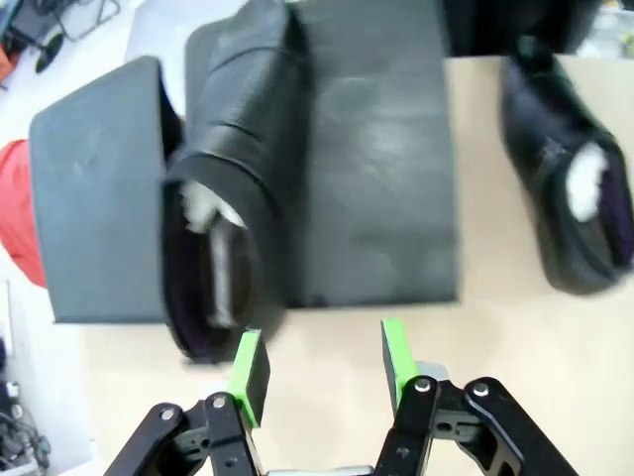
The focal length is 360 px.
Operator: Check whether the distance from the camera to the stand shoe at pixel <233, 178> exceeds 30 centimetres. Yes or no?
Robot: No
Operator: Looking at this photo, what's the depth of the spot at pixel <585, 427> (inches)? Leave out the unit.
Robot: 10.4
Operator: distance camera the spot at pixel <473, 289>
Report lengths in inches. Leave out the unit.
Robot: 12.2
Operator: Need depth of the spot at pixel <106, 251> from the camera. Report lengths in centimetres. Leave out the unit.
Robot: 31.2
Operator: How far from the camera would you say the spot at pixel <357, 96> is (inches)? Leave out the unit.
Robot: 9.8
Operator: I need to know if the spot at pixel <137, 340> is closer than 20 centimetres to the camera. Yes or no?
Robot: No
